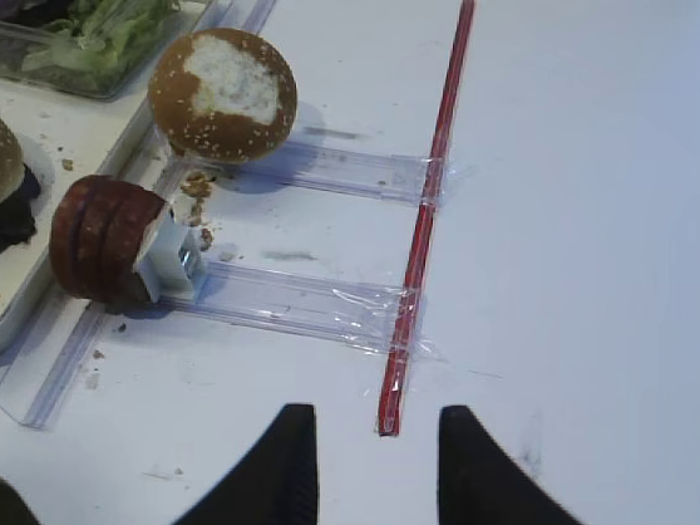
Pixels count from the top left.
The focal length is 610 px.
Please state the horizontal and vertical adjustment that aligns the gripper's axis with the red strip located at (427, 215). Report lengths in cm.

right by 3.2 centimetres, then down by 2.8 centimetres

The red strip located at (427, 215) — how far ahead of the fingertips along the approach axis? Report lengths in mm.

273 millimetres

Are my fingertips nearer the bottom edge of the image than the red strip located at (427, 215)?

yes

